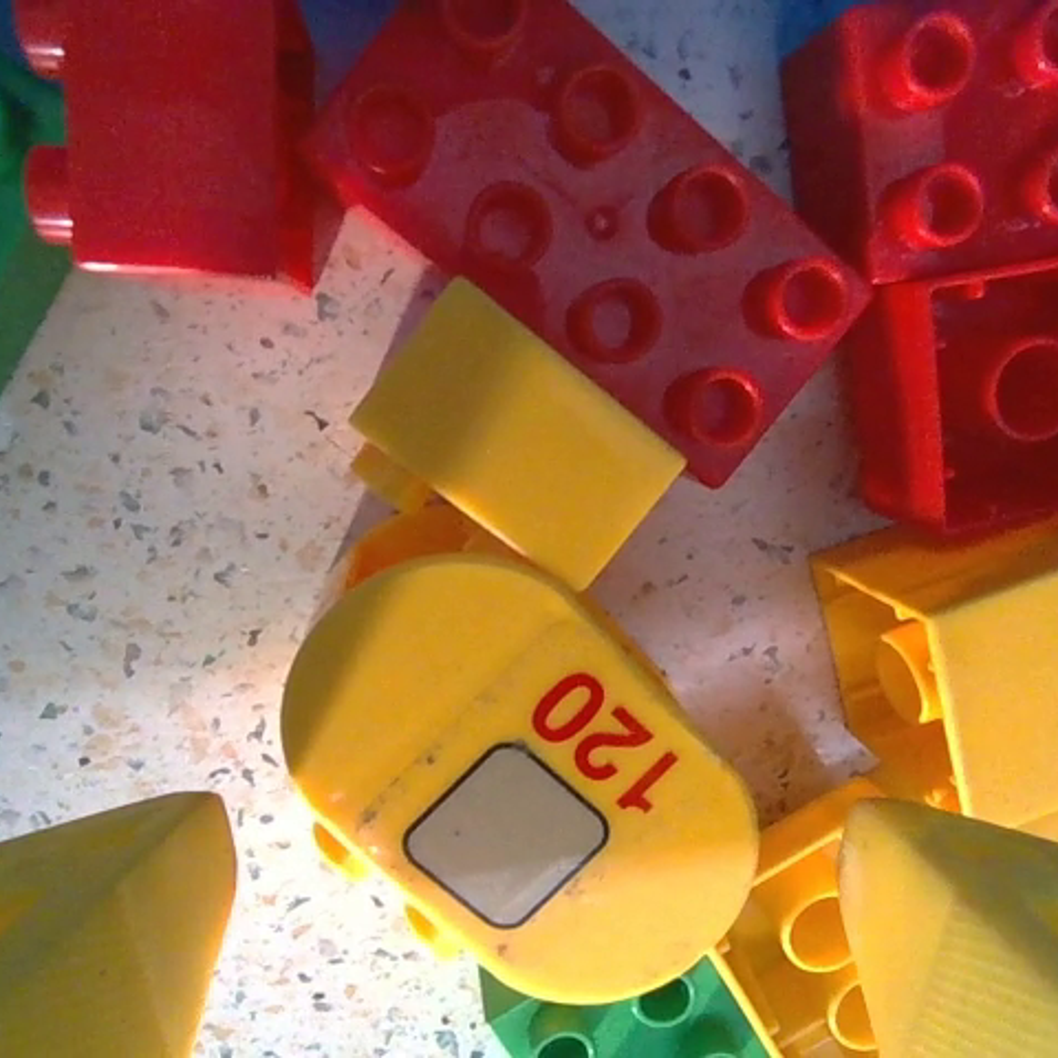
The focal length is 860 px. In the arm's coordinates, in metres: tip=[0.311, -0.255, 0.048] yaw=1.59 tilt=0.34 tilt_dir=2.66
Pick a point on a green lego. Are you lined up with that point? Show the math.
Green lego: at (686, 1019)
Spot straight below the gripper: (527, 819)
Offset right in the image ≈ 0.023 m
Offset up in the image ≈ -0.037 m
Image right, in the arm's axes = (cos(yaw), sin(yaw)) = (cos(1.59), sin(1.59)) = (-0.019, 1.000)
Image up, in the arm's axes = (-sin(yaw), cos(yaw)) = (-1.000, -0.019)
Move = offset right × image right + offset up × image up = 0.023 × (-0.019, 1.000) + (-0.037) × (-1.000, -0.019) = (0.037, 0.024) m
Target = tip + move = (0.311, -0.255) + (0.037, 0.024) = (0.348, -0.231) m
Length of the move = √(0.037² + 0.024²) = 0.044 m
Lined up (within 0.02 m)? 0.044 ≥ 0.02, so no
